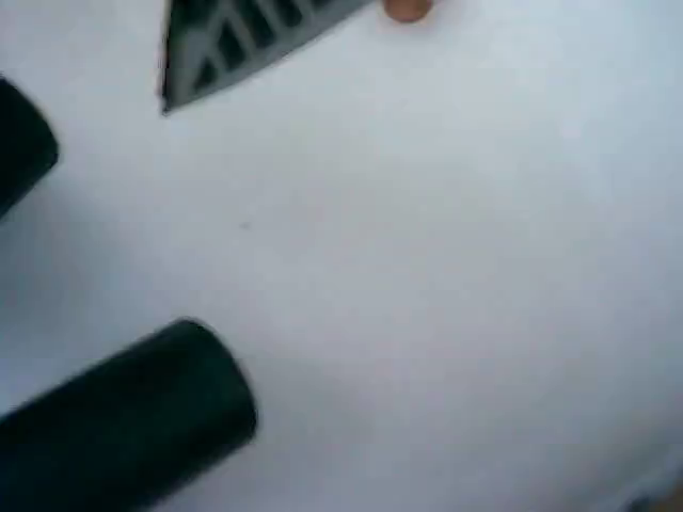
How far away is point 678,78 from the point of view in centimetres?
14.4

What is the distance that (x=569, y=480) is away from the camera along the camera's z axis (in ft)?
0.70

